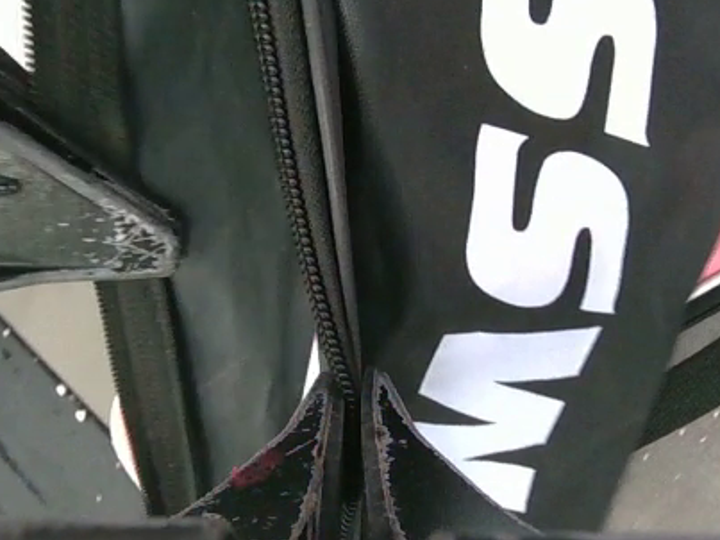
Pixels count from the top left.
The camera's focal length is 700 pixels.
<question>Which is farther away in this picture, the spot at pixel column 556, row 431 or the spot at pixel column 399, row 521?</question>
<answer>The spot at pixel column 556, row 431 is deeper.</answer>
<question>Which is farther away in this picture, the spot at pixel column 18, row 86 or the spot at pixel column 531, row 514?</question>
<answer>The spot at pixel column 531, row 514 is deeper.</answer>
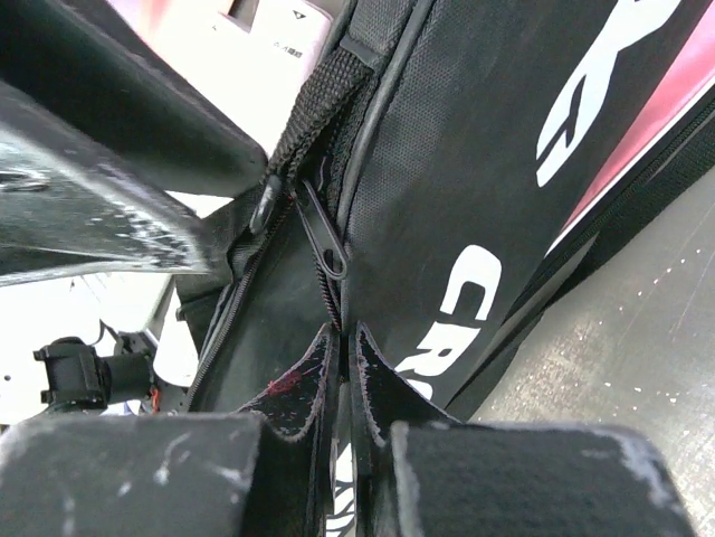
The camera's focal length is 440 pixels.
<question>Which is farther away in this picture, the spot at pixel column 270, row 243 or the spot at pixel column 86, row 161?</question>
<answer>The spot at pixel column 270, row 243 is deeper.</answer>
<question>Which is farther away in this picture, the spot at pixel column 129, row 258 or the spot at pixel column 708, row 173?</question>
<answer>The spot at pixel column 708, row 173 is deeper.</answer>
